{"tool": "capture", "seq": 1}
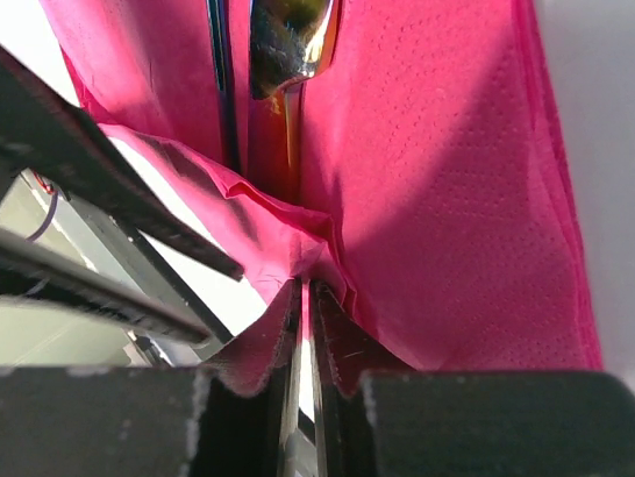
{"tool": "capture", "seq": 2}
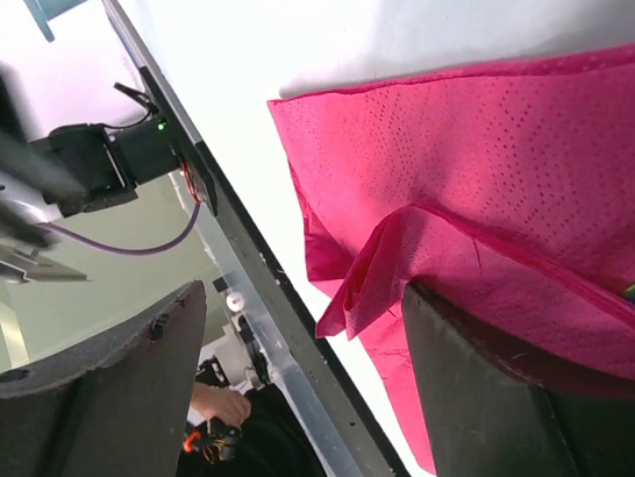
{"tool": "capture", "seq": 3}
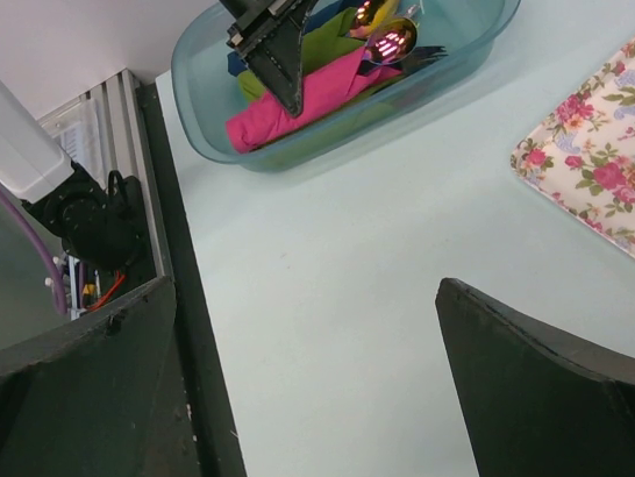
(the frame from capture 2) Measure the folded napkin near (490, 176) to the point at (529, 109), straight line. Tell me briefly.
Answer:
approx 0.019 metres
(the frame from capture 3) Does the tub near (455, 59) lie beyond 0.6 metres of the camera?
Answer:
No.
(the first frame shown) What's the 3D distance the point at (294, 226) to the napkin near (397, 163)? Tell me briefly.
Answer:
approx 0.042 metres
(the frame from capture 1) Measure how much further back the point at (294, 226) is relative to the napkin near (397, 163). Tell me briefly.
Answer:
My estimate is 0.034 metres.
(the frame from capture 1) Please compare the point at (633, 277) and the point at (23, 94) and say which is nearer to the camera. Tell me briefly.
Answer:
The point at (633, 277) is in front.
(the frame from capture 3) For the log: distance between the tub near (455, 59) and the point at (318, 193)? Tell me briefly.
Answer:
They're about 0.185 metres apart.
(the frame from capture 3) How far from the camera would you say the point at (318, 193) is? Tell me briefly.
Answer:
Maybe 0.486 metres.
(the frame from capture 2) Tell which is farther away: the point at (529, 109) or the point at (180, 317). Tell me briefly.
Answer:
The point at (180, 317), I'd say.
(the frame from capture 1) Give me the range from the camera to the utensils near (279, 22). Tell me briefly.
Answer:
Around 0.083 metres.
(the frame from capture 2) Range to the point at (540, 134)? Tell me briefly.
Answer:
Its depth is about 0.077 metres.
